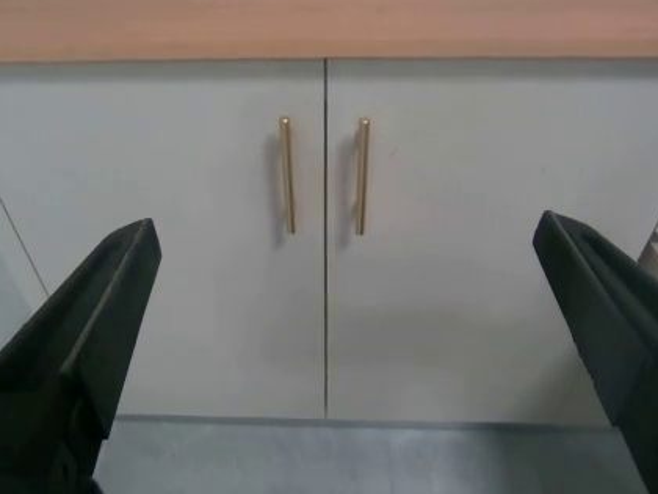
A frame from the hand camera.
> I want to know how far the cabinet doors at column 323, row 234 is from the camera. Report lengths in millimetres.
~658mm
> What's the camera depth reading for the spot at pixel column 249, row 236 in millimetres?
~662mm
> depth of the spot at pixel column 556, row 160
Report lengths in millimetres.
~583mm
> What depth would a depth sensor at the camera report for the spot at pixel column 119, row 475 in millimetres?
~983mm
